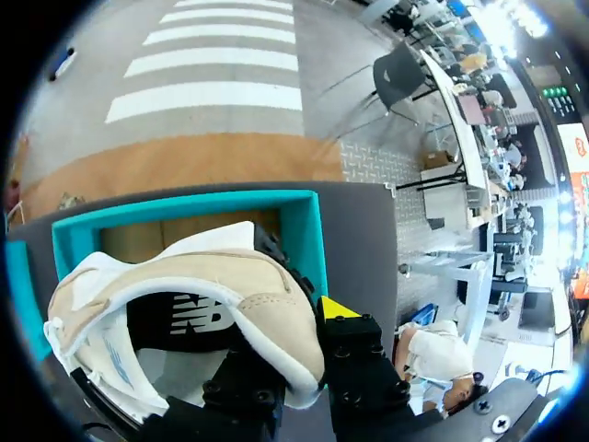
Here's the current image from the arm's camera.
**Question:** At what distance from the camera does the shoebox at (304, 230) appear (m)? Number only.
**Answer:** 0.255

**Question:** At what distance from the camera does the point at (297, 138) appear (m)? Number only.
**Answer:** 1.202

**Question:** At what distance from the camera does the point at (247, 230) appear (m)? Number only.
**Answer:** 0.124

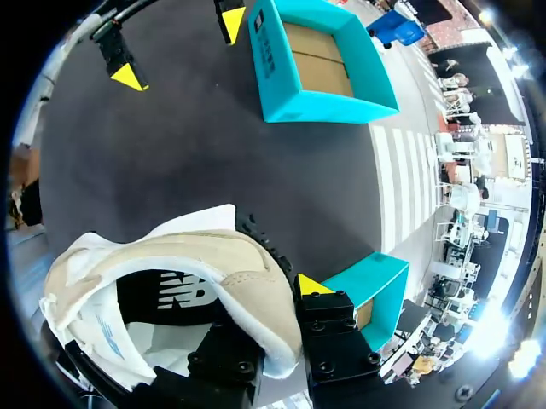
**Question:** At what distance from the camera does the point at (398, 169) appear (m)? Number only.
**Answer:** 1.819

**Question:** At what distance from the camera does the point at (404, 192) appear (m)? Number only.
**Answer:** 1.929

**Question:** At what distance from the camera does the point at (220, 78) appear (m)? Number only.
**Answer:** 0.286

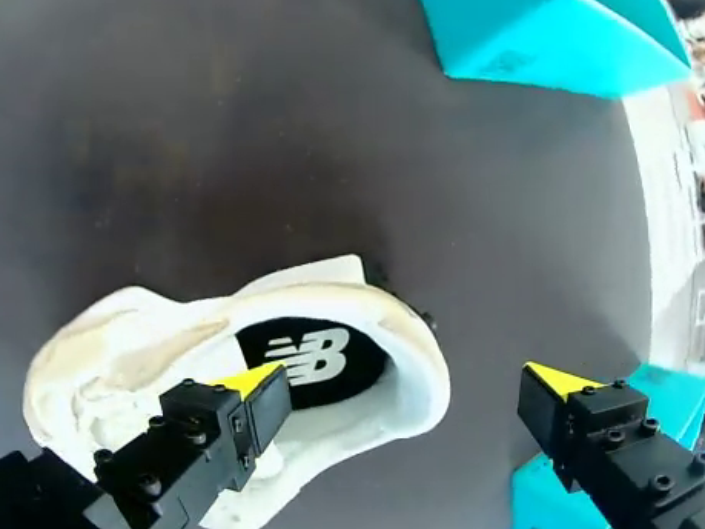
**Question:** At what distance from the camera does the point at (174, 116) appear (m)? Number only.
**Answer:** 0.185

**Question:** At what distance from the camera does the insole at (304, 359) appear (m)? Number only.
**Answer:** 0.173

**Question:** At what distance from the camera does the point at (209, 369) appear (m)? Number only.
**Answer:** 0.115

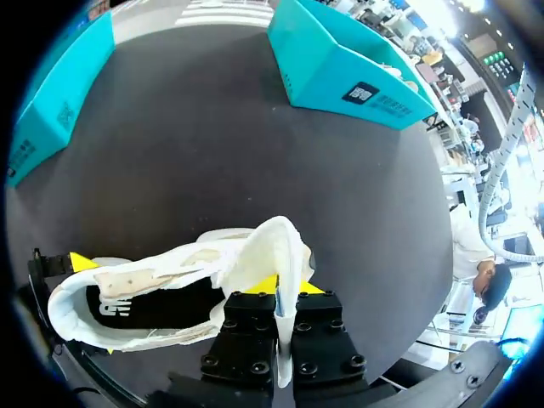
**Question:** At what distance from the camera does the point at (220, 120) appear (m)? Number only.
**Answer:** 0.217

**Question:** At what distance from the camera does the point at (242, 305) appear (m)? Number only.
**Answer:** 0.074

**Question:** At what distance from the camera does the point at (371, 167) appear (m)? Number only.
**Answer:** 0.311

